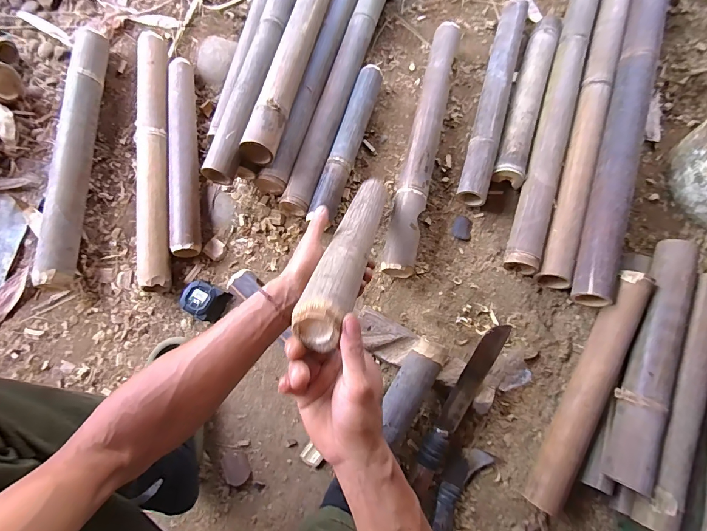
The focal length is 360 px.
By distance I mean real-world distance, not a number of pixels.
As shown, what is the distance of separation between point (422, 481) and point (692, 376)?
0.457 meters

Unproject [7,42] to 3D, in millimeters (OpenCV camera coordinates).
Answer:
(-790, -508, 797)

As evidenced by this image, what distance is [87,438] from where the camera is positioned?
303 millimetres

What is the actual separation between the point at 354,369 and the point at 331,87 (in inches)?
26.58

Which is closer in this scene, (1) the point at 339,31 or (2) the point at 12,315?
(2) the point at 12,315

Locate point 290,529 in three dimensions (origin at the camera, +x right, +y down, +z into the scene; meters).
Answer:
(-0.109, 0.451, 0.601)

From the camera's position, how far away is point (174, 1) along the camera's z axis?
36.20 inches

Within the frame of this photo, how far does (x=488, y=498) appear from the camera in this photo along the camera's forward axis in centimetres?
61.9

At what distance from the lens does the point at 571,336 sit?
0.696 metres

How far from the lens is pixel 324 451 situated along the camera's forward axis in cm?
31.4

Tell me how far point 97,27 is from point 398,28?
74.1 cm

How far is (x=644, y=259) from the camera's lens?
68.2cm

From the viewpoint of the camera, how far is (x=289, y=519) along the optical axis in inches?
23.87

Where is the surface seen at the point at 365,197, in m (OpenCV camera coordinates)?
(0.019, -0.114, 0.599)

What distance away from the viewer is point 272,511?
609mm

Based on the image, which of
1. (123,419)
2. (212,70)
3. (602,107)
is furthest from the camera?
(212,70)

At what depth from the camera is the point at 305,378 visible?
0.969 ft

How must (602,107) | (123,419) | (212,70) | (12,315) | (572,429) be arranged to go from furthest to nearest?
(212,70)
(602,107)
(12,315)
(572,429)
(123,419)

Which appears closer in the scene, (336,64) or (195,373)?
(195,373)

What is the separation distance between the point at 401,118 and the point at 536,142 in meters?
0.290

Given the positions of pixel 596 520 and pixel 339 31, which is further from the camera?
pixel 339 31

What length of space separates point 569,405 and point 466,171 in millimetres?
467

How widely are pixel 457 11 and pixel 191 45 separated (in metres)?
0.671
